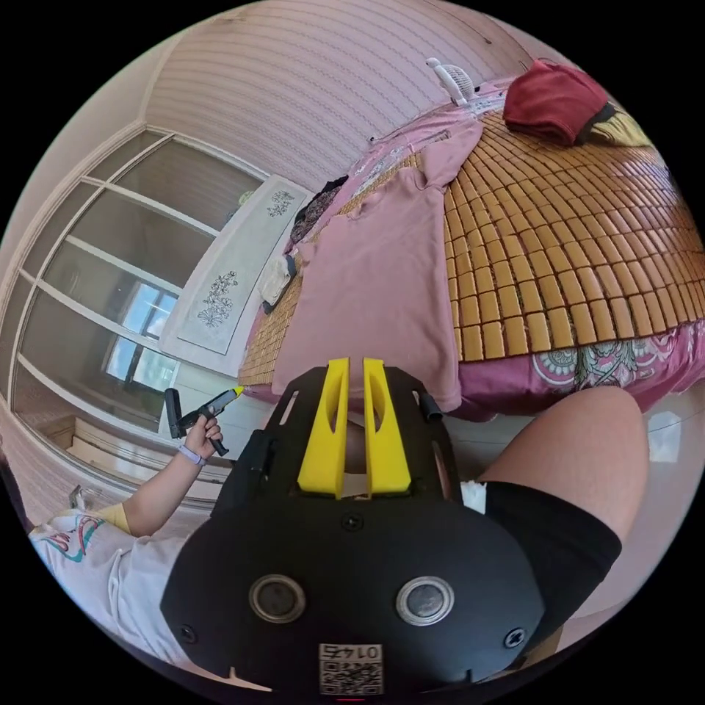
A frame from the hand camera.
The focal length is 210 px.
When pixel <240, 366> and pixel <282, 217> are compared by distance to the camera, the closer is pixel <240, 366>.
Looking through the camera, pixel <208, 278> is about one hundred ten centimetres away.
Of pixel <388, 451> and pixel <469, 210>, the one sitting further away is pixel <469, 210>.
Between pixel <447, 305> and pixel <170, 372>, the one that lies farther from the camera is pixel <170, 372>.
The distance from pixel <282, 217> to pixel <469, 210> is one hundred seventy-six centimetres.
